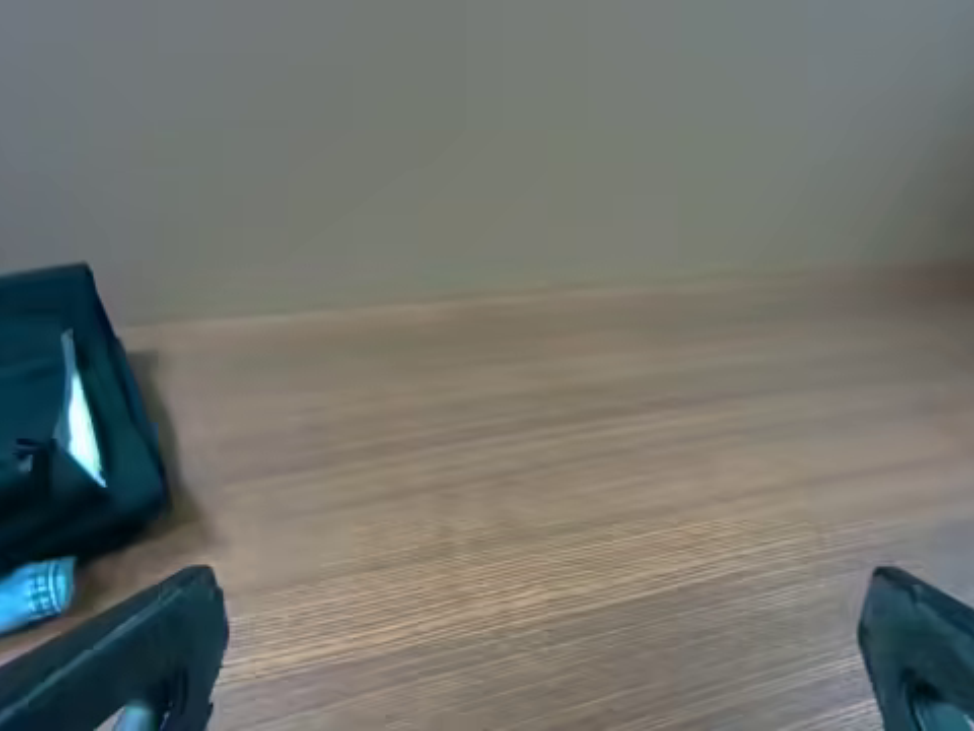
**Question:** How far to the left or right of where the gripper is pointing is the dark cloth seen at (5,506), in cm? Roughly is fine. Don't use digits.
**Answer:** left: twenty-three centimetres

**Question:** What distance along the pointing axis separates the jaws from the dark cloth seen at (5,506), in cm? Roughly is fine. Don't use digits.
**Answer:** fifteen centimetres

